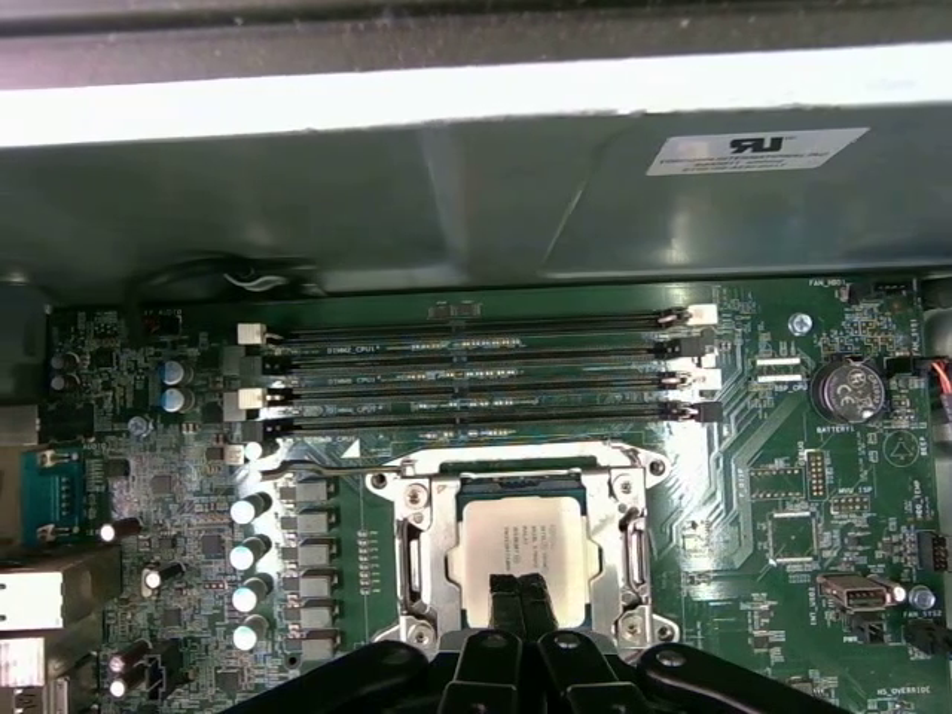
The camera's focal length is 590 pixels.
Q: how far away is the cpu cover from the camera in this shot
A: 0.19 m
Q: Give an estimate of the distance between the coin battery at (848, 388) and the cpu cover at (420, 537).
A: 0.15 m
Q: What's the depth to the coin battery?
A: 0.19 m
